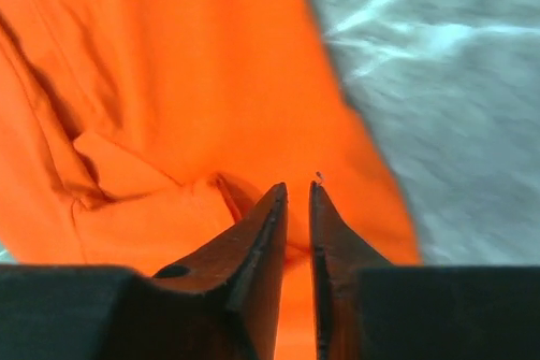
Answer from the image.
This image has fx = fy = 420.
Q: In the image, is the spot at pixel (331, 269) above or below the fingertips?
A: In the image, the spot at pixel (331, 269) is below the fingertips.
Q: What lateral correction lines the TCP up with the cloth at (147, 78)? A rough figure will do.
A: That's 7 cm to the left.
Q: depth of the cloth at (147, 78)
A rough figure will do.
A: It's roughly 18 cm from the lens.
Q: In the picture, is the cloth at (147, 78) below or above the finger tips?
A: In the picture, the cloth at (147, 78) is above the finger tips.
